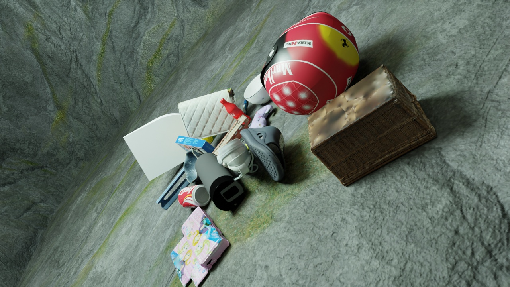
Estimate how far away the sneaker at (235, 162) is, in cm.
96.0
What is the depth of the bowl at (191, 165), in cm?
120.7
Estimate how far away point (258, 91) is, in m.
1.168
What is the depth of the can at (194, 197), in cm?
109.3
